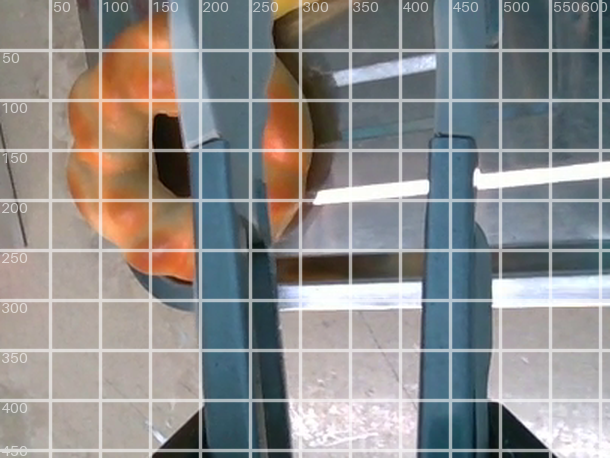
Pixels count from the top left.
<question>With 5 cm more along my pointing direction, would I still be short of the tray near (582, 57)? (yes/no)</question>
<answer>yes</answer>
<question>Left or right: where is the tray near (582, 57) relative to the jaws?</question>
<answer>right</answer>
